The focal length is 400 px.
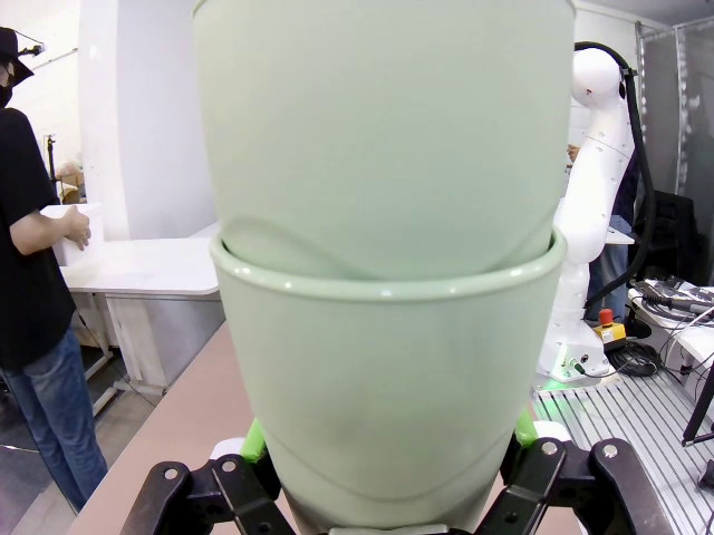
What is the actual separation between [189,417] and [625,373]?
96.2 centimetres

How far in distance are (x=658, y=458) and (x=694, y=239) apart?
2.59 m

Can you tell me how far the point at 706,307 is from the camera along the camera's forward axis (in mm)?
851

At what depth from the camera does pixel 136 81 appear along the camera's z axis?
5.519 feet

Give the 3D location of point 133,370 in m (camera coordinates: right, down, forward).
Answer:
(-1.318, 0.550, 2.057)

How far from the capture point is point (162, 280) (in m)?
1.20

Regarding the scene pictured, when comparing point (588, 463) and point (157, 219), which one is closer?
point (588, 463)

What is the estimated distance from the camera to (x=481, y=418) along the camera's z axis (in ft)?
0.24

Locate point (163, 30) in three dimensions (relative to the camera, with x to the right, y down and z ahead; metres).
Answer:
(-1.132, -1.414, 1.832)

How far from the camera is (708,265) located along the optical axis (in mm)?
2304

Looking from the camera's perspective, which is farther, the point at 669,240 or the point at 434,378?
the point at 669,240

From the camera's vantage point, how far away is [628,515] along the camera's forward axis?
61 millimetres

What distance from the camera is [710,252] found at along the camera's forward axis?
228.9 cm

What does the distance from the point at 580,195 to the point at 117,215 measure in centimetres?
190.2

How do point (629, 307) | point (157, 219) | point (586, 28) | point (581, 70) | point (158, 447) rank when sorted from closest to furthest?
point (158, 447), point (581, 70), point (629, 307), point (157, 219), point (586, 28)

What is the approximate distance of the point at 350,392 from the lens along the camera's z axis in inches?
2.64

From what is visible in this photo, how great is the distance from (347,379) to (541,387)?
88.9cm

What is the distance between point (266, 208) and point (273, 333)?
0.83 inches

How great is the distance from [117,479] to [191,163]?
2302 mm

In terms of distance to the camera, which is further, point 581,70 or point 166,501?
point 581,70

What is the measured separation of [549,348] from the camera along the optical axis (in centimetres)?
84.9

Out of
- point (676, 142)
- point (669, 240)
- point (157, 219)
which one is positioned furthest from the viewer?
point (676, 142)

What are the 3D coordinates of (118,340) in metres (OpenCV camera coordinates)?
(-1.362, 0.364, 1.988)
